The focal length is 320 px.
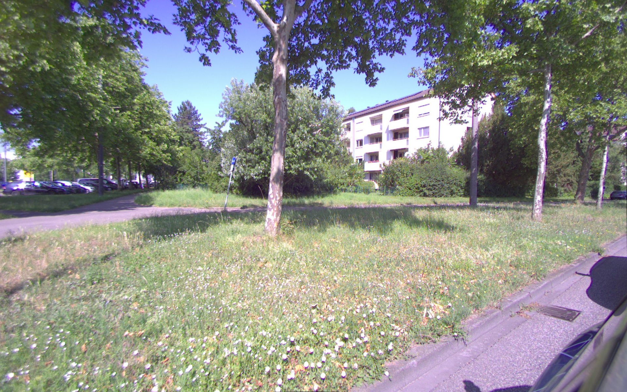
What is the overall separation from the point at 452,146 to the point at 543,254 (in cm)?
3338

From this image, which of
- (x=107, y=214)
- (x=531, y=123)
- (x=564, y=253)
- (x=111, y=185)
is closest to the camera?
(x=564, y=253)

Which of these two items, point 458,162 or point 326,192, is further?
point 458,162

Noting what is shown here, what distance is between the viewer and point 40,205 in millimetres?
18275

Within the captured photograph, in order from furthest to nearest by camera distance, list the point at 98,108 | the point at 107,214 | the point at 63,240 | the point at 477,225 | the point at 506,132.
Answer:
1. the point at 506,132
2. the point at 98,108
3. the point at 107,214
4. the point at 477,225
5. the point at 63,240

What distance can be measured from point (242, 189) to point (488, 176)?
25992 millimetres

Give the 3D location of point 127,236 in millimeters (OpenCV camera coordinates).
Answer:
(-4393, 1045, 7848)

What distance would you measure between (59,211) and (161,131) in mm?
20730

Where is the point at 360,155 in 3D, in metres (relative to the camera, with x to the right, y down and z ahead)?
(8.50, -5.91, 53.50)

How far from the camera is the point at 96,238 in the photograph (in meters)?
7.24

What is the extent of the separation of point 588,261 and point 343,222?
6.55 m

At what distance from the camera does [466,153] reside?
36.7 m

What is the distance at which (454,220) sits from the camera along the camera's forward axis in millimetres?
11495

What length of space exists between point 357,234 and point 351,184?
75.2 feet

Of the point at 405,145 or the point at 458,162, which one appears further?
the point at 405,145

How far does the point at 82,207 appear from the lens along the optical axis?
18.3m

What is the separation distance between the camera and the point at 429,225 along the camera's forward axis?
10.4 metres

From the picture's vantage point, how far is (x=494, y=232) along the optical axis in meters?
9.31

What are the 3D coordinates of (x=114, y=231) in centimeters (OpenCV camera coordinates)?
(-502, 97, 834)

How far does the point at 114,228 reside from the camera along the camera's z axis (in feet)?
29.4

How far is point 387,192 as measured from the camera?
3116 centimetres

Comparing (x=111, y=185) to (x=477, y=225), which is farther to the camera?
(x=111, y=185)

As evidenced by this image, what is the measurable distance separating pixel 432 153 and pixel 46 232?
34.4m
